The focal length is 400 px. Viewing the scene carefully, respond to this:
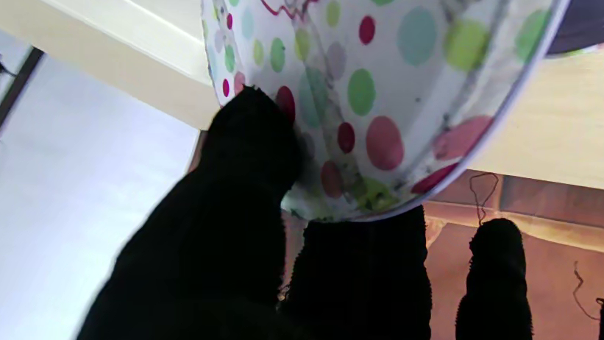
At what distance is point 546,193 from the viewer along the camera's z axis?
1.982 ft

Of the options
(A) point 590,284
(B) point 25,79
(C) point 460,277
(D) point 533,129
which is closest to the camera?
(D) point 533,129

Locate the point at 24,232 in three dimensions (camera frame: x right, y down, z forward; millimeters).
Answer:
(-630, 145, 1001)

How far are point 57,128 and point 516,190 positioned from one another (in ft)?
3.287

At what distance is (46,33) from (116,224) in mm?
518

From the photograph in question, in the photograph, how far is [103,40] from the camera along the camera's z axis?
651 mm

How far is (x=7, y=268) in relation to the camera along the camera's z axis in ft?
3.250

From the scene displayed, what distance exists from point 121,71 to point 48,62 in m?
0.298

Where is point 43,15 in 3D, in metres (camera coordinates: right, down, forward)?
(-0.373, -0.223, 0.650)

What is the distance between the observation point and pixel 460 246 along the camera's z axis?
69.8 cm

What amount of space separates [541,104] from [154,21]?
1.318ft

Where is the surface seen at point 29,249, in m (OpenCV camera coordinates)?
(-0.627, 0.186, 1.010)

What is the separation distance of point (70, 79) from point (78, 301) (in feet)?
1.802

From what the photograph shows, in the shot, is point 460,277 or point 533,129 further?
point 460,277

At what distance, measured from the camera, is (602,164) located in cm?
38.6

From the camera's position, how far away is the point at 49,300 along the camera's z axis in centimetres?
104.6

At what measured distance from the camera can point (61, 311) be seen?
106.6 centimetres

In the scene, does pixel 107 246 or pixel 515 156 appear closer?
pixel 515 156

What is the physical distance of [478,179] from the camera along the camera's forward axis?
707 millimetres

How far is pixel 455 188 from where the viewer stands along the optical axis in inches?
29.00

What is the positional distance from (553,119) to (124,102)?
1.003 meters

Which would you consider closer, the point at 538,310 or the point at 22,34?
the point at 538,310

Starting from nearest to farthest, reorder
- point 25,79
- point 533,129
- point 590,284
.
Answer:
point 533,129, point 590,284, point 25,79
